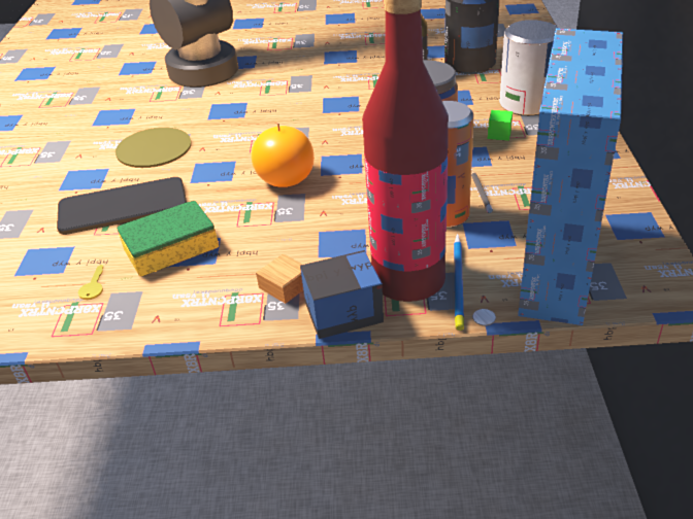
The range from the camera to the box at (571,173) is 597 mm.
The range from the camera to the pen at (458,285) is 740 mm.
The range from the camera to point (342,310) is 693 mm.
